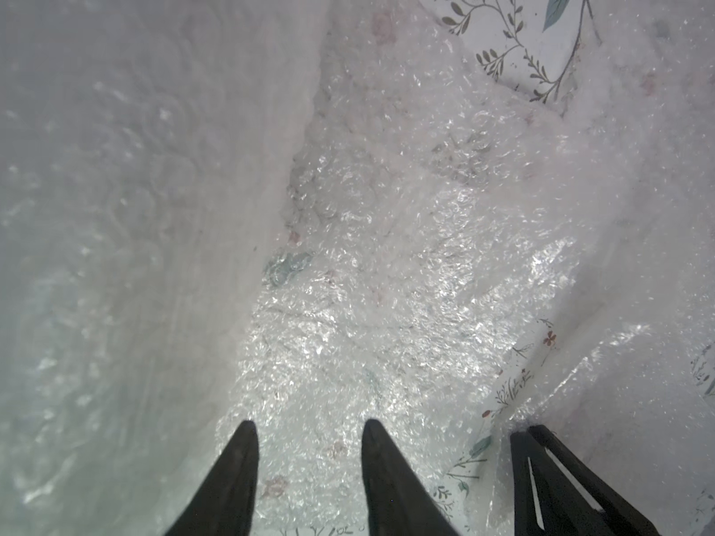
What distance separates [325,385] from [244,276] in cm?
7.9

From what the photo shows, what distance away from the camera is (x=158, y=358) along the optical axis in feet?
0.44

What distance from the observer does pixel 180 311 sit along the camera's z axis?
0.13 meters

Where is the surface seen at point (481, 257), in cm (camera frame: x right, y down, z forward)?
(7.5, -0.6, 20.0)

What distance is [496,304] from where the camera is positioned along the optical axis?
0.709 ft

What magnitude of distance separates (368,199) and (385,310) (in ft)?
0.20

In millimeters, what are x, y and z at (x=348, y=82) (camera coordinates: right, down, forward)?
(-5, -81, 140)

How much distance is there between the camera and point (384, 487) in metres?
0.07

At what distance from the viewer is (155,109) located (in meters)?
0.11

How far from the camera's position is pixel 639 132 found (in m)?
0.23

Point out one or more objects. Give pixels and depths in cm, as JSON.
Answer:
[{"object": "bubble wrap", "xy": [393, 279], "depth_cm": 17.7}]

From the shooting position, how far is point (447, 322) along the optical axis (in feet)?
0.66

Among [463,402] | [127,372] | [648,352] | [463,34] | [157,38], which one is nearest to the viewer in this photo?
[157,38]

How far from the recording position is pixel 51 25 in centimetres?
9.1

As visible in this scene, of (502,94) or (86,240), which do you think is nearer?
(86,240)

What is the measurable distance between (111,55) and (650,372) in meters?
0.45

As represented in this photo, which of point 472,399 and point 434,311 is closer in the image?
point 434,311

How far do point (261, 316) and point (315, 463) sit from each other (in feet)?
0.34
